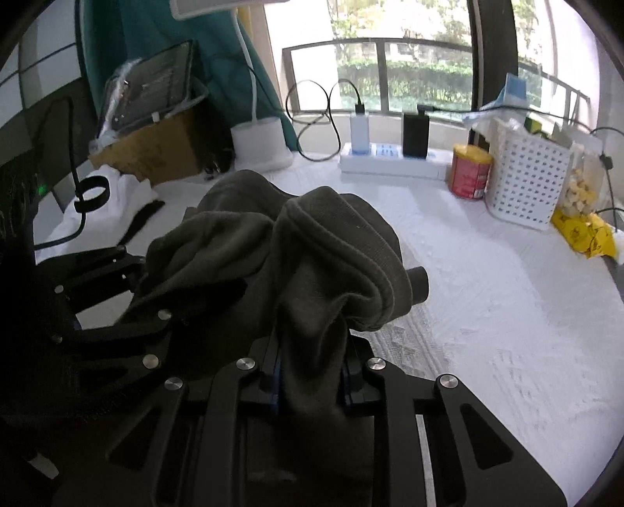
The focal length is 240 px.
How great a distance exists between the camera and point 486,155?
8.96 inches

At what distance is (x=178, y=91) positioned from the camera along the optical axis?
303 mm

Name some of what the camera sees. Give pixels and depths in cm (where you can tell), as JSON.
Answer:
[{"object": "rolled cuff", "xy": [417, 283], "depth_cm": 11.6}, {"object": "cardboard box", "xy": [155, 152], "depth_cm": 36.0}, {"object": "white basket", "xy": [526, 183]}, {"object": "red can", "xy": [470, 177], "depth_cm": 24.3}, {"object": "power strip", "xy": [389, 162], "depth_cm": 31.5}]

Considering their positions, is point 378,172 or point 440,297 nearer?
point 440,297

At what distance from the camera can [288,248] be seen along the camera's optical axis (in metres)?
0.104

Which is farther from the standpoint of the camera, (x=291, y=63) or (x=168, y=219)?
(x=291, y=63)

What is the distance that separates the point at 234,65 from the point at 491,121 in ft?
1.319

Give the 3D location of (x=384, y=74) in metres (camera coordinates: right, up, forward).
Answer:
(0.550, 1.318, 1.325)

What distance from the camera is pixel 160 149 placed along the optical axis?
14.10 inches

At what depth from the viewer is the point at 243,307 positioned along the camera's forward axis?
11.9 centimetres

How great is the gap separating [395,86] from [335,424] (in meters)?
1.956

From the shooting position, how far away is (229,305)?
12.1cm

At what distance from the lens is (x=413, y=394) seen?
6.4 centimetres

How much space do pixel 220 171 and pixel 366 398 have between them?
418 millimetres

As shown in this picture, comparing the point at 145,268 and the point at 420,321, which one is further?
the point at 420,321

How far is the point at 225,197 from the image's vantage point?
0.140 metres

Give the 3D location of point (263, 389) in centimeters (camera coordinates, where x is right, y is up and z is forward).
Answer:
(-1.5, -4.4, 6.8)

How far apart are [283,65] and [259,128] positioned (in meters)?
1.715
